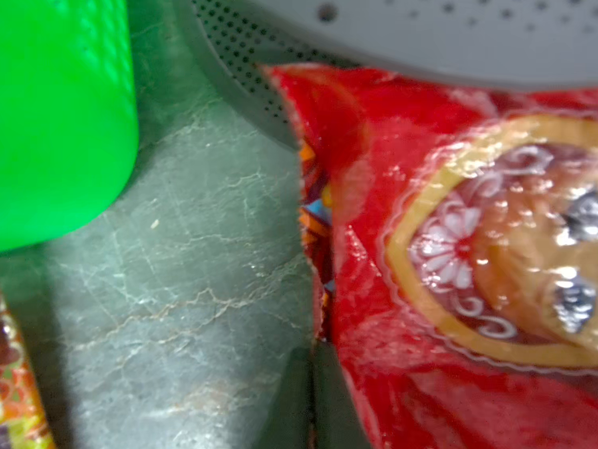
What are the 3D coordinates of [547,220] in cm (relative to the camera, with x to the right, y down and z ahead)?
(6.2, -0.1, 6.4)

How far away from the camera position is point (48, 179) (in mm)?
81

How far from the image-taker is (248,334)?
0.10 m

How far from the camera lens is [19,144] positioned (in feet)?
0.22

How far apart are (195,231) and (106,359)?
0.05 metres

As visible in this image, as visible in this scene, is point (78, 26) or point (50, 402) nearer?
point (78, 26)

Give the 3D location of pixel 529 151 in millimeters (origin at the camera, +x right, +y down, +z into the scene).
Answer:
(57, -17, 62)

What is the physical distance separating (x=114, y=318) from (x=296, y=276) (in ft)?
0.23

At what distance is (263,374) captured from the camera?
0.336ft

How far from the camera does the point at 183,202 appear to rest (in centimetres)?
11.0

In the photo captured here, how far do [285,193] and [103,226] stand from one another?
0.07 meters

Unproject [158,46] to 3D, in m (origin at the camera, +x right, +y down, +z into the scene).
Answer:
(-0.060, -0.072, 0.117)

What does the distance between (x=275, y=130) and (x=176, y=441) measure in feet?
0.37

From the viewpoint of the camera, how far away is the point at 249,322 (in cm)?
10.4

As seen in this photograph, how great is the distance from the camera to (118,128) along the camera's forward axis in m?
0.09

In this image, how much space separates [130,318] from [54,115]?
0.227 feet

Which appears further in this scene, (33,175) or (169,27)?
(169,27)

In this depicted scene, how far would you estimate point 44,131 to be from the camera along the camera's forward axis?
2.71 inches

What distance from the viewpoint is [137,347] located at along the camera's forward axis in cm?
10.5

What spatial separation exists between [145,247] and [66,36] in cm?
6.7
